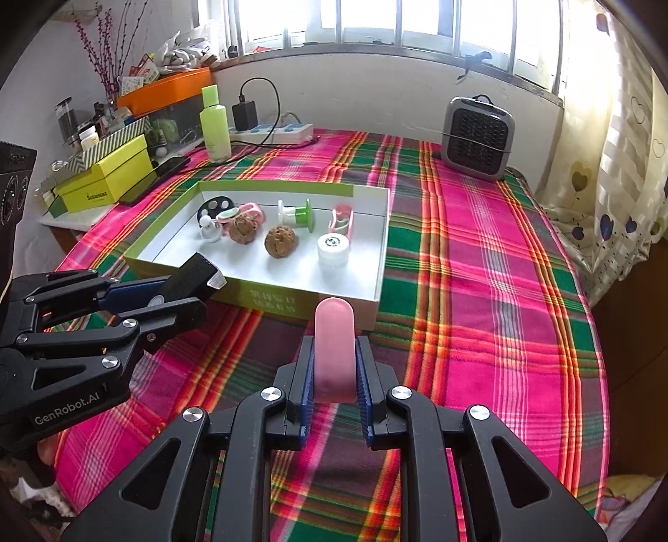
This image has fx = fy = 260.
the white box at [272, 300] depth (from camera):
17.6 cm
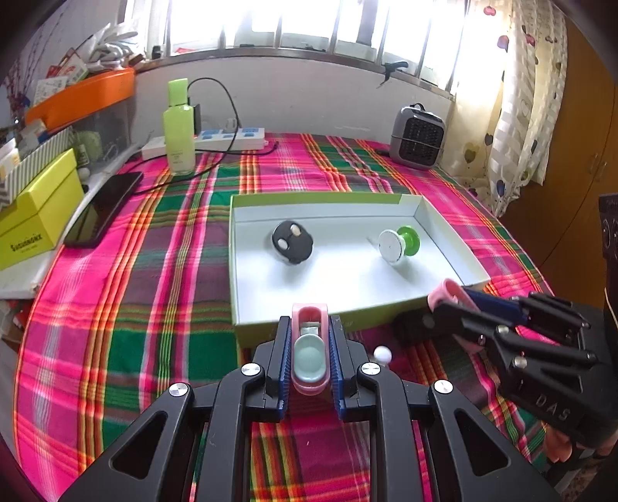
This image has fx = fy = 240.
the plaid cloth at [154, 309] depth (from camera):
16.6 cm
